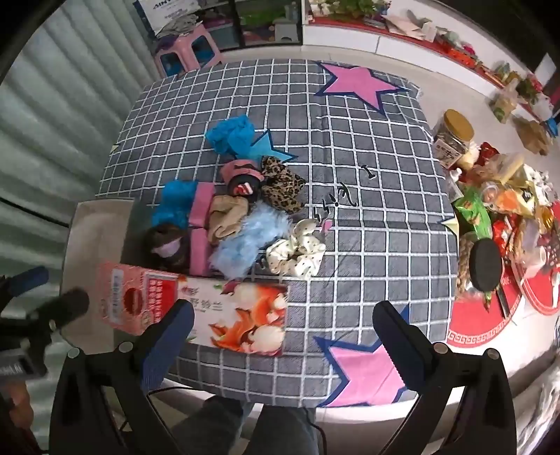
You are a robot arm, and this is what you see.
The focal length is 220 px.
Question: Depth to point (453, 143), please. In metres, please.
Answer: 0.428m

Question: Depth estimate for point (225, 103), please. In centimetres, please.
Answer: 39.3cm

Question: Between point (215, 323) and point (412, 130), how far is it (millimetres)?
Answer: 522mm

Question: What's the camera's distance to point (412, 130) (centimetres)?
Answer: 36.6cm

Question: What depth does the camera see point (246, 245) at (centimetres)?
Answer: 30.7cm

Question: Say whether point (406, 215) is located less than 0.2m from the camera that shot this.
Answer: no

